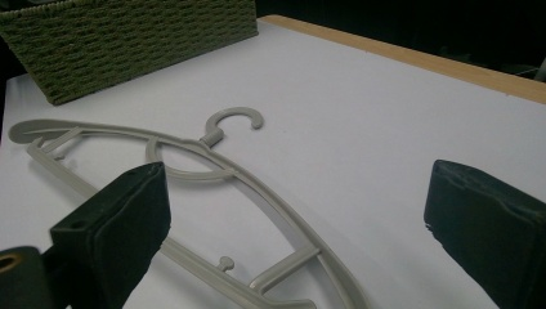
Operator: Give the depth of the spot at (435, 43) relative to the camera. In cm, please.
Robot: 169.3 cm
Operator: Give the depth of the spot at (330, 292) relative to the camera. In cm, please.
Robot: 17.0 cm
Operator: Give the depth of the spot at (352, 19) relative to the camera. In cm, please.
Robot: 152.6 cm
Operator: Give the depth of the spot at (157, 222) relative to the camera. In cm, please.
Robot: 8.1 cm
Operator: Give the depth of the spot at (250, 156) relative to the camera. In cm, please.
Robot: 27.7 cm
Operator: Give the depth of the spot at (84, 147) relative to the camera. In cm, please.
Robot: 31.7 cm
